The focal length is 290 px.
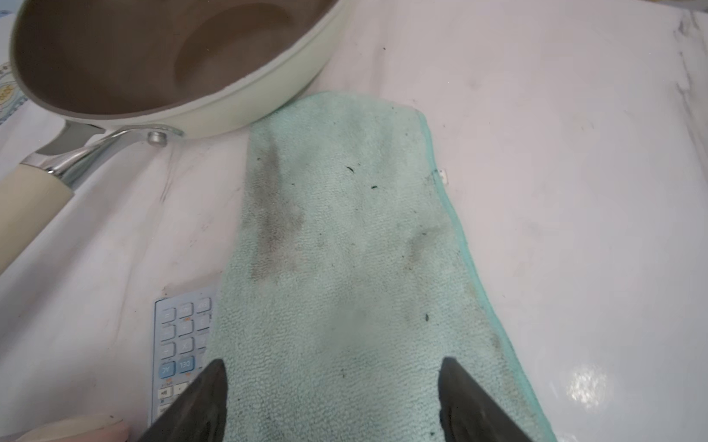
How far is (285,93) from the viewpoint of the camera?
206 mm

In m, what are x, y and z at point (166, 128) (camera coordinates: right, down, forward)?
(-0.120, -0.055, 0.175)

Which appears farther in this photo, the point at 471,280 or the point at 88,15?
the point at 88,15

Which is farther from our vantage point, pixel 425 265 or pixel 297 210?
pixel 297 210

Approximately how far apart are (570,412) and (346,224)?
0.161 m

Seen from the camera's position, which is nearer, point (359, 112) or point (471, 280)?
point (471, 280)

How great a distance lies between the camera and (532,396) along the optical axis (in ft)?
0.558

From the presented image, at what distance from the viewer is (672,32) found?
9.60 inches

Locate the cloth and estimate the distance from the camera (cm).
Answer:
[350,251], 20.9 cm

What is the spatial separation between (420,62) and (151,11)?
27.8 centimetres

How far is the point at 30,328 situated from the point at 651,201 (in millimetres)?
461

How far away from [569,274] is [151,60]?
1.298 ft

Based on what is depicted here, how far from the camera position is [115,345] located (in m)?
0.204

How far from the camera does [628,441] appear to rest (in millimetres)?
160

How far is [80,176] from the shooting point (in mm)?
165

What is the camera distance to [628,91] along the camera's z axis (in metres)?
0.230

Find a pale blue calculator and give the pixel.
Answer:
[182,344]

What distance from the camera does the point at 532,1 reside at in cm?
27.2

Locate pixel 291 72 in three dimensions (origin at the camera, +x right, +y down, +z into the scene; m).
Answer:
(-0.042, -0.092, 0.186)
